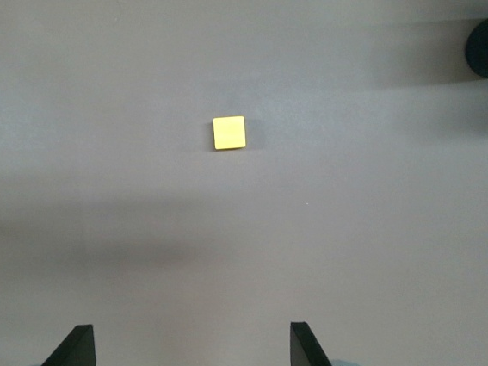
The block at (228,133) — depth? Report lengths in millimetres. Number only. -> 543
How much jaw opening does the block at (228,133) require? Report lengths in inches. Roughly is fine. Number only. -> 2
